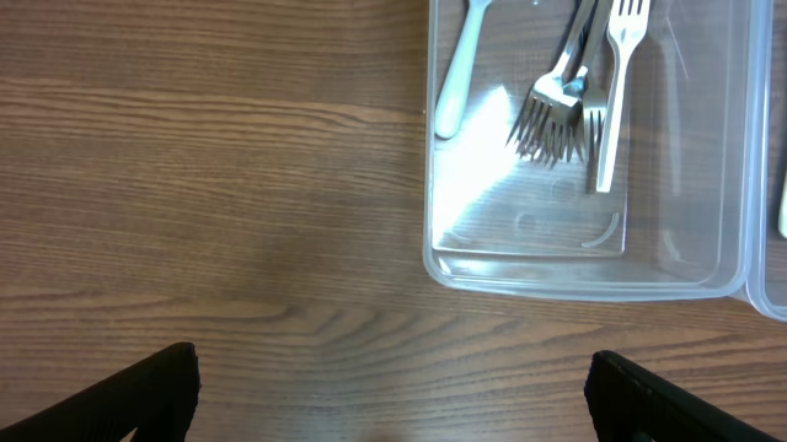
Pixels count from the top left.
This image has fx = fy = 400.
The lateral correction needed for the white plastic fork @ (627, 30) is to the right.
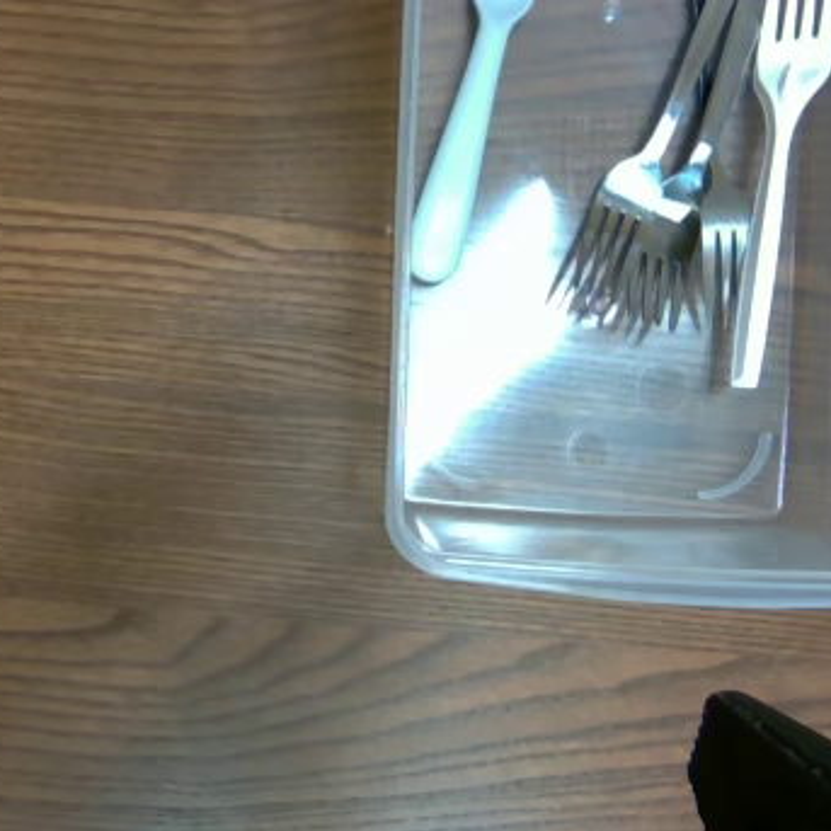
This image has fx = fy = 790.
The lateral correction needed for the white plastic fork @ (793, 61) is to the right.
